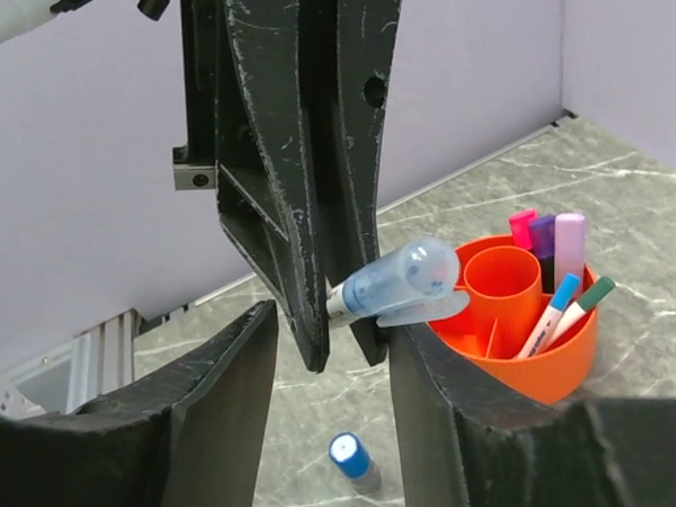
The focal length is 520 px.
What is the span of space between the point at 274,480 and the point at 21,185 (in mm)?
441

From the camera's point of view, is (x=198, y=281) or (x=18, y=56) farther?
(x=198, y=281)

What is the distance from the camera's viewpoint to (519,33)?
2.260 ft

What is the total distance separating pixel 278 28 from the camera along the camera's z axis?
0.142m

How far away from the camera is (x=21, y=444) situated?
0.042 m

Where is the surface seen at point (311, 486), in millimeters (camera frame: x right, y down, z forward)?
(-25, 217, 480)

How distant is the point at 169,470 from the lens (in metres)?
0.066

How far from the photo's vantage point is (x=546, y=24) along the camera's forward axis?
2.279 feet

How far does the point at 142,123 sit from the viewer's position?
0.602 meters

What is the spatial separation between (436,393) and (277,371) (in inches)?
20.69

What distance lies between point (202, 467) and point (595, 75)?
0.762 meters

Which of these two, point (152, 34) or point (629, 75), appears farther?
point (629, 75)

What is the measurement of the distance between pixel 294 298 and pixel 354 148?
49 mm

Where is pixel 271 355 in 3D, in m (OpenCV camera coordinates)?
(-0.018, 0.028, 0.142)

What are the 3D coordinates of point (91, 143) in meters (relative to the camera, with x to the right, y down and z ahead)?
(-0.285, -0.127, 0.597)

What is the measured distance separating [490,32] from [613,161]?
0.233 m

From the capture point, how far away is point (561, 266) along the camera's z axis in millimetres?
440

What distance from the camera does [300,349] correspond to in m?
0.156

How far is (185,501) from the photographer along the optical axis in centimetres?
7.2

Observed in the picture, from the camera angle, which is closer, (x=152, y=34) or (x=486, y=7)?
(x=152, y=34)

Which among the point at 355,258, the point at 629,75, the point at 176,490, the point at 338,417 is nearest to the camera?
the point at 176,490

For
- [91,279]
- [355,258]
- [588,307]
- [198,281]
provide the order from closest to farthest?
1. [355,258]
2. [588,307]
3. [91,279]
4. [198,281]

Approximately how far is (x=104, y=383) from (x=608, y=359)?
0.590 m
